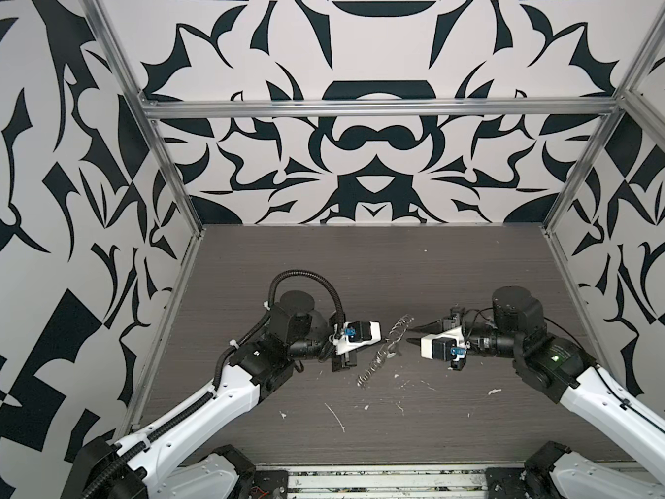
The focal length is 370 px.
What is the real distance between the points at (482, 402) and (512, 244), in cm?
55.9
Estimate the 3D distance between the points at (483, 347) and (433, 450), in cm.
33.9
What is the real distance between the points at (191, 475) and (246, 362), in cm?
19.3
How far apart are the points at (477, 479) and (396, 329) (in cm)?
36.3
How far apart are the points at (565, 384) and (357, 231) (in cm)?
84.3
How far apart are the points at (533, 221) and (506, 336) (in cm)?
81.4
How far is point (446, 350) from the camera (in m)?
0.545
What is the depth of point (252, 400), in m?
0.541
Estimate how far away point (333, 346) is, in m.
0.591
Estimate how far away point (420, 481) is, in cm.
76.6
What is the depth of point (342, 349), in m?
0.637
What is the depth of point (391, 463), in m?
0.791
